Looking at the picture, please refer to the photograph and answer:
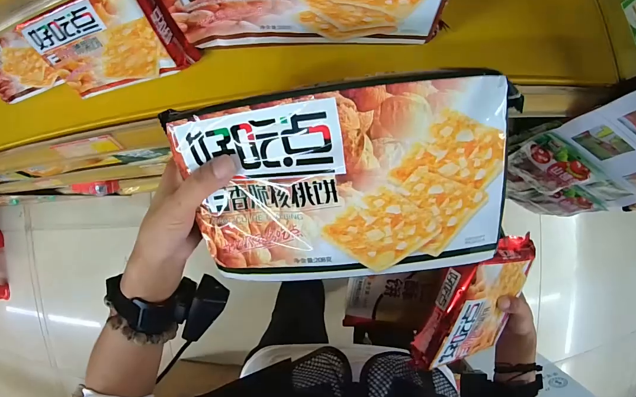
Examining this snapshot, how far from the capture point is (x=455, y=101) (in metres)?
0.19

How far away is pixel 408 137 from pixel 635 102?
0.25 metres

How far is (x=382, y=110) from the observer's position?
0.20m

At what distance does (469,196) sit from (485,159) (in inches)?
1.10

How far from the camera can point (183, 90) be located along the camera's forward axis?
309 millimetres

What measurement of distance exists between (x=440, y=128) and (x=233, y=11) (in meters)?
0.19

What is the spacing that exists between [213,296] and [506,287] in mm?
287

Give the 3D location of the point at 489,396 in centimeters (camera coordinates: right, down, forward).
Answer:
(21.5, 24.9, 36.7)

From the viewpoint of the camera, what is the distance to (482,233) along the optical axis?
9.17 inches

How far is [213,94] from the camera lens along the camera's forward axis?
0.31 metres

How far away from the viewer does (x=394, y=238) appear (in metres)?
0.24

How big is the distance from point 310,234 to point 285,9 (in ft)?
0.56

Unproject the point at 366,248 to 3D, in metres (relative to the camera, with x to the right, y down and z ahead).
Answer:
(0.033, 0.034, 0.244)

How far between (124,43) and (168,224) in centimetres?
16.1

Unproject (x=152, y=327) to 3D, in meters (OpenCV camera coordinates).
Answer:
(-0.145, 0.116, 0.284)

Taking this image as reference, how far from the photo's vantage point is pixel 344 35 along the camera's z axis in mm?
289

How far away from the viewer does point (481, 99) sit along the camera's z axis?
18.4cm

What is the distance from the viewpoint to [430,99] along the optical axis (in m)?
0.19
